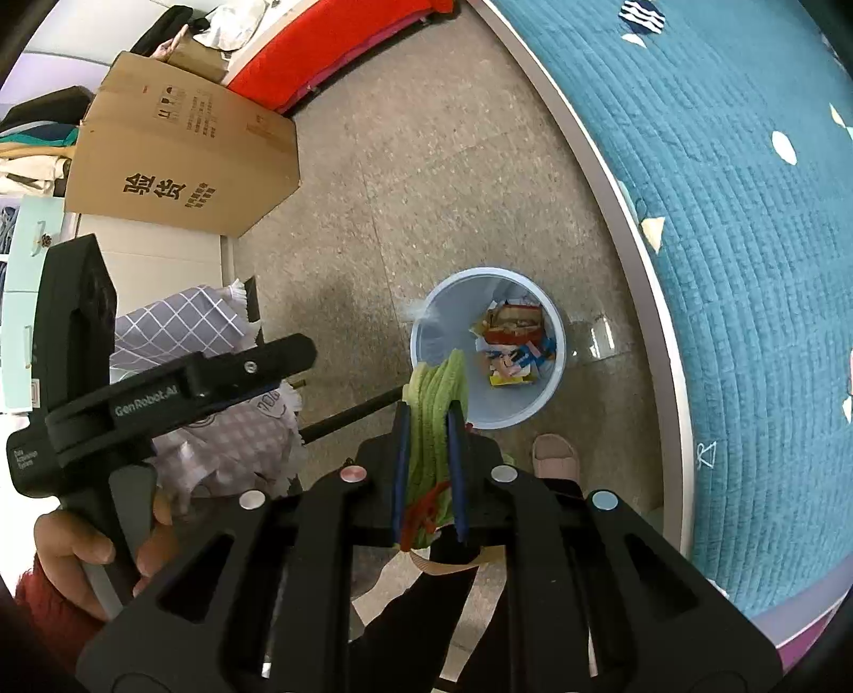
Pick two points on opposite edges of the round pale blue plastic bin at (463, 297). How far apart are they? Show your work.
Real size ~ 24.5 cm
Edge pixels: (435, 287), (549, 398)
Size in pixels = sqrt((549 - 435)**2 + (398 - 287)**2) = 159 px
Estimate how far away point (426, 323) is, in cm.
55.3
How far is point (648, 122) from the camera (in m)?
0.23
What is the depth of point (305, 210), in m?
1.03
